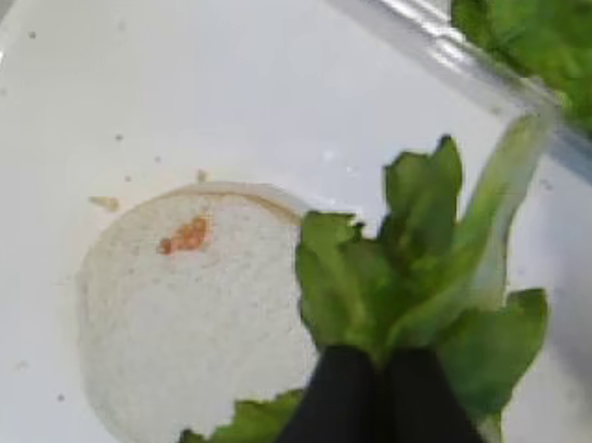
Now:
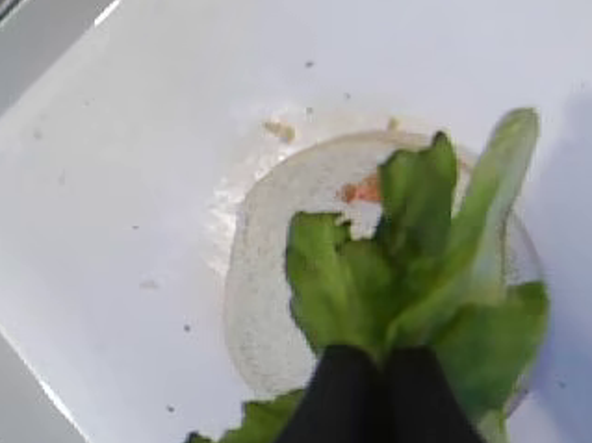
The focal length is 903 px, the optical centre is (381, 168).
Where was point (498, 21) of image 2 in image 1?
[271, 67]
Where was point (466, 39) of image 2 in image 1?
[248, 89]
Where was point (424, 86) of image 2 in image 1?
[220, 137]
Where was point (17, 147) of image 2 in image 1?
out of view
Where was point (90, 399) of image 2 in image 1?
out of view
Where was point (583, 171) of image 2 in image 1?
[371, 185]
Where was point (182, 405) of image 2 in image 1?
out of view
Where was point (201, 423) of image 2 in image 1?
out of view
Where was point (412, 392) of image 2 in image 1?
on the gripper
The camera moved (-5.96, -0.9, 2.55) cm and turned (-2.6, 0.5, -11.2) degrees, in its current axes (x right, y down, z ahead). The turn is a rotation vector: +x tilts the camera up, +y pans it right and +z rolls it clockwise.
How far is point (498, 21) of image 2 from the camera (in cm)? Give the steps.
In image 1: (271, 67)
Lens distortion: small
Corrected for the turn = (271, 67) rotated by (2.6, -0.5, 11.2) degrees = (288, 5)
Parallax in x = 288 − 498 = -210 px
Pixels from centre = 288 − 381 = -93 px
Depth = (focal length × move right − pixels from centre × move ahead) ÷ parallax = (903 × (-5.96) − (-93) × 2.55) ÷ (-210) = (-5381.88 − (-237.15)) ÷ (-210) = -5144.73 ÷ (-210) = 24.5 cm
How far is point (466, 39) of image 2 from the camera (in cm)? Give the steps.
In image 1: (248, 89)
Lens distortion: small
Corrected for the turn = (248, 89) rotated by (2.6, -0.5, 11.2) degrees = (261, 22)
Parallax in x = 261 − 466 = -205 px
Pixels from centre = 261 − 381 = -120 px
Depth = (focal length × move right − pixels from centre × move ahead) ÷ parallax = (903 × (-5.96) − (-120) × 2.55) ÷ (-205) = (-5381.88 − (-306)) ÷ (-205) = -5075.88 ÷ (-205) = 24.8 cm
